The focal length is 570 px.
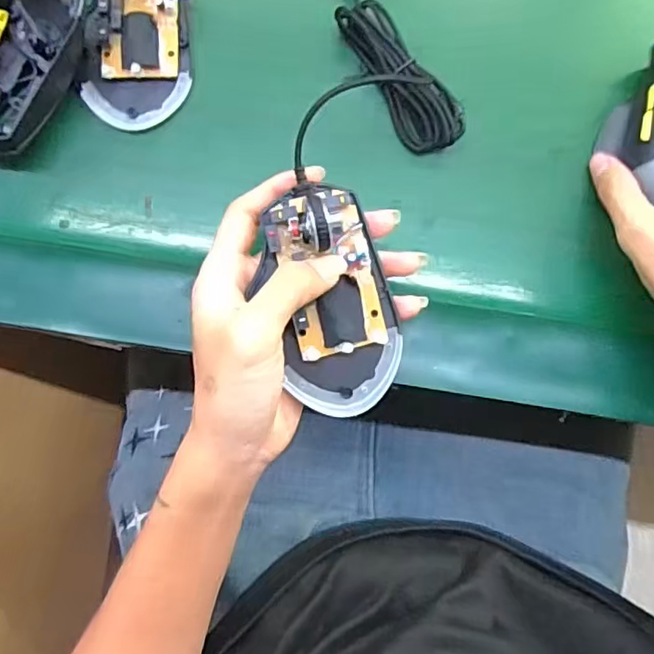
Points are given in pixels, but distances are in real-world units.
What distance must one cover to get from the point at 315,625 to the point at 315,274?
196 mm

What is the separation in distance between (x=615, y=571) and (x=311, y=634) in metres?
0.23

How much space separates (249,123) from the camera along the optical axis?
1.107ft

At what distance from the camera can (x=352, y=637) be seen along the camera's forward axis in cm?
31.5

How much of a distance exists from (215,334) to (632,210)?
0.23 meters

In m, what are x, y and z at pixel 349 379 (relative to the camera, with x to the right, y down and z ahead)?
(0.011, 0.027, 0.296)

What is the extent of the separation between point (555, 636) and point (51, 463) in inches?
16.55

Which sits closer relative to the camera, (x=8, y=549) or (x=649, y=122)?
(x=649, y=122)

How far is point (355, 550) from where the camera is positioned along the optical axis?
33.7 centimetres

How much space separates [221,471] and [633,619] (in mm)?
278

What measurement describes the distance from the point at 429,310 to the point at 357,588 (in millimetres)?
160

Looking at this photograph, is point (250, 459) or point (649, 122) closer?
point (250, 459)

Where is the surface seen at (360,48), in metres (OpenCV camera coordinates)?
(0.020, -0.166, 0.332)

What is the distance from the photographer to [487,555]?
1.141 ft

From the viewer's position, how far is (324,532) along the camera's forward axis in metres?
0.35

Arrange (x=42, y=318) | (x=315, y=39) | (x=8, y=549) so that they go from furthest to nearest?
1. (x=8, y=549)
2. (x=315, y=39)
3. (x=42, y=318)

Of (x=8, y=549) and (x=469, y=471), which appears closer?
(x=469, y=471)

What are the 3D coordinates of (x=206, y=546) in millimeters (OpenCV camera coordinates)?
(-60, 108, 287)

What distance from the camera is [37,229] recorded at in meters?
0.32

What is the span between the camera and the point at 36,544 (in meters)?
0.51

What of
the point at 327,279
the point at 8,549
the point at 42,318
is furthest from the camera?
the point at 8,549

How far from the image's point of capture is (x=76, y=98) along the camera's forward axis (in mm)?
324

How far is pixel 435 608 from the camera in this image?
0.32 metres
